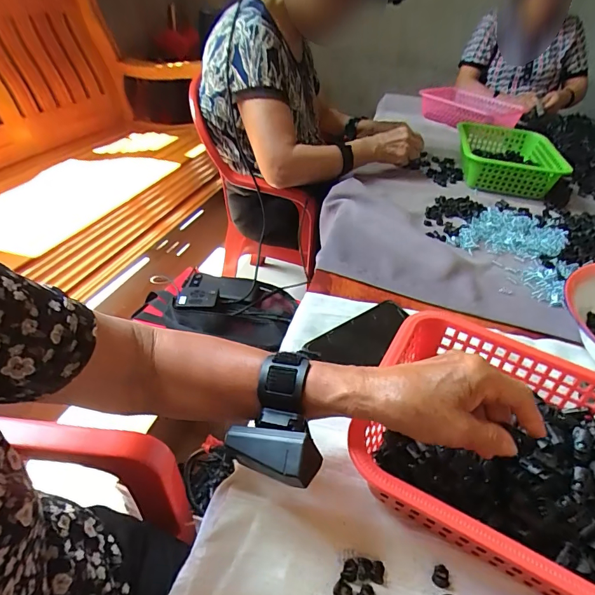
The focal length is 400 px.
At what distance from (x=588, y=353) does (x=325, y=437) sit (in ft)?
1.243

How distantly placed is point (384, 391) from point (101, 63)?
163.5cm

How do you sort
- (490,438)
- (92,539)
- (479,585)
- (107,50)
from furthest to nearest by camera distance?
(107,50) > (92,539) > (479,585) > (490,438)

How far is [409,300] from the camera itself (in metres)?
0.568

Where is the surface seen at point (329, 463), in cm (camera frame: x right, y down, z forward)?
(3.0, 15.5, 37.6)

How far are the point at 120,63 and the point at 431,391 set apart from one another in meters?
1.532

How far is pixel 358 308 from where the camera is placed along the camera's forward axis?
21.48 inches

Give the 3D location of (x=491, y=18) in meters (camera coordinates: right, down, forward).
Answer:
(0.717, -1.035, 1.493)

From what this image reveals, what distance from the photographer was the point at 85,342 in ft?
0.887

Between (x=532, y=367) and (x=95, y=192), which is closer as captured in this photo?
(x=532, y=367)

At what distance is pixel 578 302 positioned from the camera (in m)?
0.555

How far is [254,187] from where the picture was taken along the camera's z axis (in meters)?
0.837

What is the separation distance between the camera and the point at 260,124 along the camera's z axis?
75.1 centimetres

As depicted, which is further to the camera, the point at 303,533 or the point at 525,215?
the point at 525,215

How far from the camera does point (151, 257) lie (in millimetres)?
1395

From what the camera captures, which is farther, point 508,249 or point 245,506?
point 508,249

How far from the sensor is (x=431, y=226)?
0.731 m

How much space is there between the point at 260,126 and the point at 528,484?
0.684 metres

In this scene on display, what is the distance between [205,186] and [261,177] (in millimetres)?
452

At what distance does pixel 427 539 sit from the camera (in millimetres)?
336

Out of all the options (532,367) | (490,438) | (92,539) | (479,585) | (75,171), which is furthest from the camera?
(75,171)

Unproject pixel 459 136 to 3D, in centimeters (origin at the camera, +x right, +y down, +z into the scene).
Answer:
(42.6, -42.4, 106.1)

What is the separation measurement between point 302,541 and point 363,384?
0.151 metres
